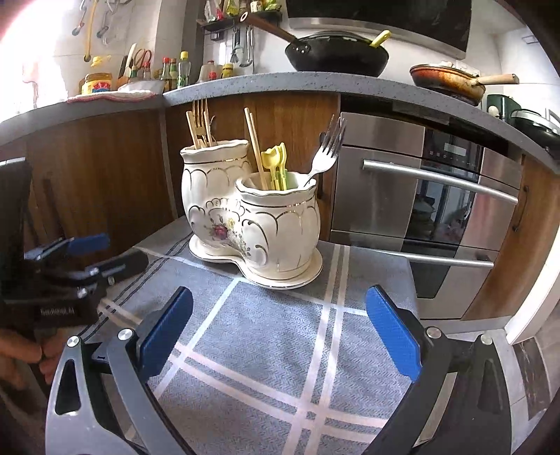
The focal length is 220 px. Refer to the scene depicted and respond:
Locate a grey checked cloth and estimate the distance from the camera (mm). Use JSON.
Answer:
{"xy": [266, 350], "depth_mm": 171}

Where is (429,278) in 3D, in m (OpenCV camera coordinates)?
(0.459, 0.149, 0.523)

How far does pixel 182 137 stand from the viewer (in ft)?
1.69

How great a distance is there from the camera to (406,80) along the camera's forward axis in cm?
69.6

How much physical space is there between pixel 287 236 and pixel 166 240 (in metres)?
0.24

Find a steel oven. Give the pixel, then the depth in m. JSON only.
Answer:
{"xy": [420, 210], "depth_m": 0.449}

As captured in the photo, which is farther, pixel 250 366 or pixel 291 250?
pixel 291 250

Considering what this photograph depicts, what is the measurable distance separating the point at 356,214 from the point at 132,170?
0.57 meters

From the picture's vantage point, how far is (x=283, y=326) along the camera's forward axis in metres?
0.20

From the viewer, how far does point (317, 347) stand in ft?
0.57

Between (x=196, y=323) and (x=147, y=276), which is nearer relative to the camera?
(x=196, y=323)

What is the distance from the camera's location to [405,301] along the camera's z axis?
21.1cm

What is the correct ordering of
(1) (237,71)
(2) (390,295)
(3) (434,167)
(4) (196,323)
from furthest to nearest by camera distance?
(1) (237,71) > (3) (434,167) > (2) (390,295) > (4) (196,323)

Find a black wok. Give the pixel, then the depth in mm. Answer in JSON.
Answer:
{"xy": [336, 53], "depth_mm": 450}

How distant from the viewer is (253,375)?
0.15 meters

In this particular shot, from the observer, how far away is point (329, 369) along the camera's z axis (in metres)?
0.15

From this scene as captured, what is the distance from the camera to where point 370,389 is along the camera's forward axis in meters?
0.13

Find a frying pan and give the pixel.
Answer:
(448, 82)

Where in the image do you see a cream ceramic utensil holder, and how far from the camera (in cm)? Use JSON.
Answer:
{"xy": [252, 224], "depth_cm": 19.4}

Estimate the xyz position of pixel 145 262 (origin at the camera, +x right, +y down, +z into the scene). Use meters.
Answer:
(-0.103, 0.026, 0.145)

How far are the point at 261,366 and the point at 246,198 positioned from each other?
0.492 feet

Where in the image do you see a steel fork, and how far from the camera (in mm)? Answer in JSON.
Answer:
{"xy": [326, 151], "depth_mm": 205}

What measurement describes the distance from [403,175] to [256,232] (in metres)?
0.40
